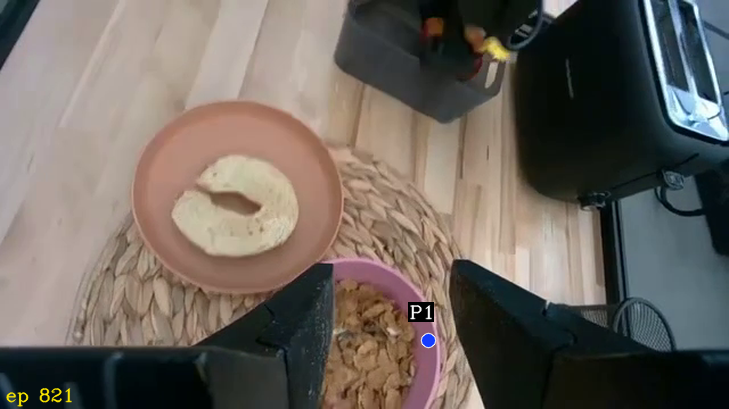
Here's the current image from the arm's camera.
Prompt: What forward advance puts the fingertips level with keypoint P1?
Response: Roughly 163mm.

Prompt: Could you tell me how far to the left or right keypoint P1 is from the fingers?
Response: Roughly 47mm to the right for keypoint P1.

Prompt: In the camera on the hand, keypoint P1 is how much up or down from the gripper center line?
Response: That's 164mm down, gripper frame.

